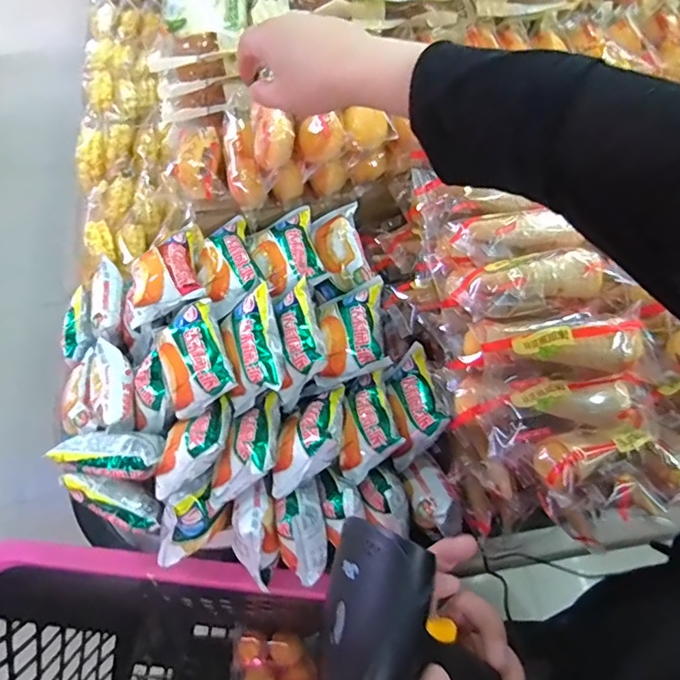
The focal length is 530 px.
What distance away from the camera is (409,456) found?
47.6 cm

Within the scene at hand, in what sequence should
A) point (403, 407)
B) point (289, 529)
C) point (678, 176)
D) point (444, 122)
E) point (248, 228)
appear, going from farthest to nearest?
point (248, 228)
point (403, 407)
point (289, 529)
point (444, 122)
point (678, 176)

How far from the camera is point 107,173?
715mm

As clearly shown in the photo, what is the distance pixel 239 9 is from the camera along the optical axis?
21.37 inches

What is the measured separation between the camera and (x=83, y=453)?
17.98 inches

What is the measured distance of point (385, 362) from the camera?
0.470 metres

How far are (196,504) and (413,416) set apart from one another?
7.91 inches

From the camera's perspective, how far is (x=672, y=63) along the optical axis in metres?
0.508

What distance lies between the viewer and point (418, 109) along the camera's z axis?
299 millimetres

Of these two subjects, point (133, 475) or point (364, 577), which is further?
point (133, 475)

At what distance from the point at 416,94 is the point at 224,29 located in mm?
309

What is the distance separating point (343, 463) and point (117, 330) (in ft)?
0.863

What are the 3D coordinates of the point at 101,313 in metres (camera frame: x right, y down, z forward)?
(-0.243, -0.027, 0.539)

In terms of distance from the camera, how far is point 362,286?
0.515 m

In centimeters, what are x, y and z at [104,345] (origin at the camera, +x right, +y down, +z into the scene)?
(-22.7, 0.5, 51.1)

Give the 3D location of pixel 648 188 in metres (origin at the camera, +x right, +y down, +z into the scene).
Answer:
(0.139, -0.068, 0.239)

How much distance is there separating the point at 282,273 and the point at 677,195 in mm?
344

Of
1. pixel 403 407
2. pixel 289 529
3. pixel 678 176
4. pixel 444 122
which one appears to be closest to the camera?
pixel 678 176

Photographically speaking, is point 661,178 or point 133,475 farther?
point 133,475

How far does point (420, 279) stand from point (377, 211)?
0.116m

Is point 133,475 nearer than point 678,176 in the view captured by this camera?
No

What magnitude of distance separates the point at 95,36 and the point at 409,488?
850mm

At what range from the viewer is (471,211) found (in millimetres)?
471
